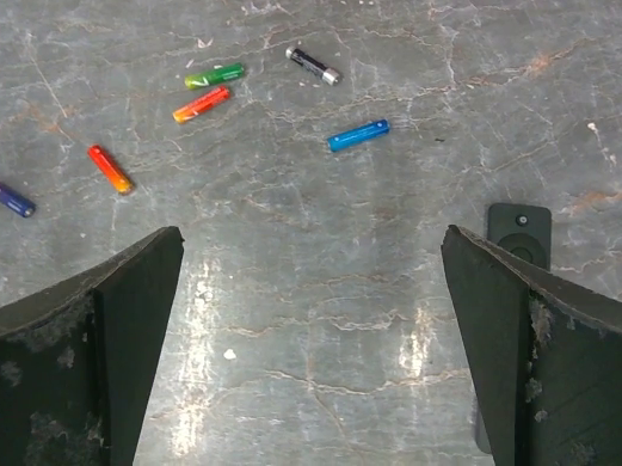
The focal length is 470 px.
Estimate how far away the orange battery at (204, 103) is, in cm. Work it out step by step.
Physical size: about 4.3 cm
Edges: (176, 119), (228, 90)
Apparent size = sqrt((228 - 176)^2 + (119 - 90)^2) = 60 px
Distance = focal length * physical size / apparent size = 470 * 4.3 / 60 = 33.7 cm
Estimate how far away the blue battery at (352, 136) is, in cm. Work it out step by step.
Physical size: about 4.2 cm
Edges: (330, 145), (388, 124)
Apparent size = sqrt((388 - 330)^2 + (145 - 124)^2) = 62 px
Distance = focal length * physical size / apparent size = 470 * 4.2 / 62 = 31.8 cm
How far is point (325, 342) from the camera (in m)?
0.304
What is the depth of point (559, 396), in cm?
8.1
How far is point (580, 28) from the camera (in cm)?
32.9
